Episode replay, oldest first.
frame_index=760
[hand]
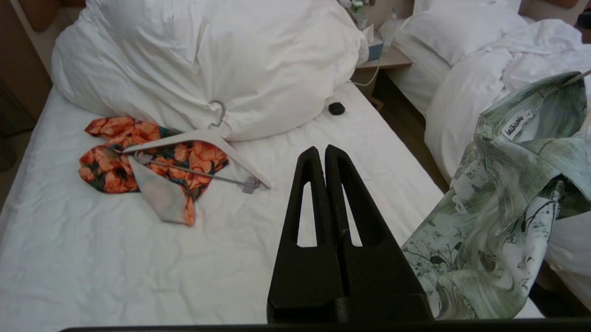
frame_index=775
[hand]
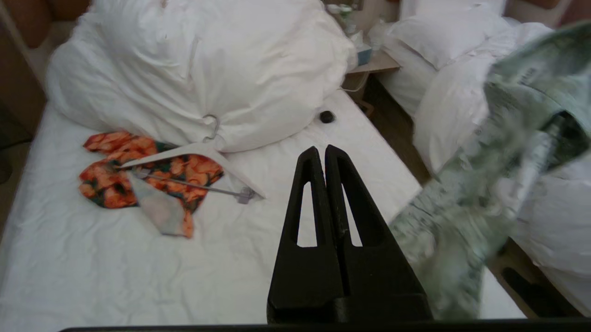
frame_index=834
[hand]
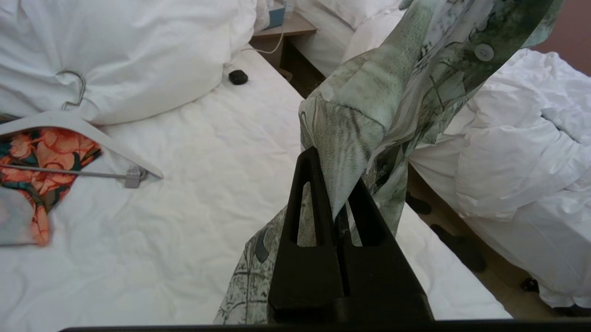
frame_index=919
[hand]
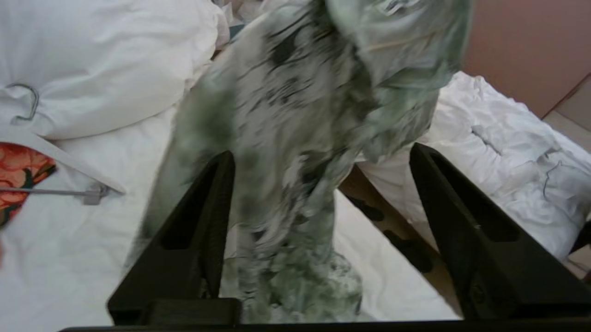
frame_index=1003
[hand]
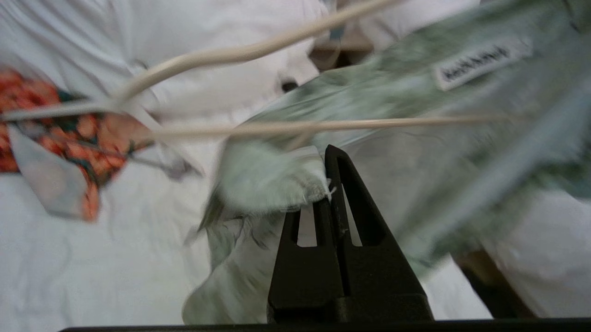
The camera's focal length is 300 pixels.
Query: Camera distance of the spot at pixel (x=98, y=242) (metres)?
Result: 0.560 m
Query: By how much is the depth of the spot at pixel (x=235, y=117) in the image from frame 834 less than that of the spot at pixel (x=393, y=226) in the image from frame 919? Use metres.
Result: 0.698 m
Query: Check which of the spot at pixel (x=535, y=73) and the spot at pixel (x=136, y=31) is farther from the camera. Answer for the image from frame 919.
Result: The spot at pixel (x=535, y=73)
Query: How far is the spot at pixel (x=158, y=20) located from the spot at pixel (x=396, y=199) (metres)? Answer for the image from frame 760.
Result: 0.826 m
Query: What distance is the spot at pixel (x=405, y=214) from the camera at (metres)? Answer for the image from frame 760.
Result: 0.821 m
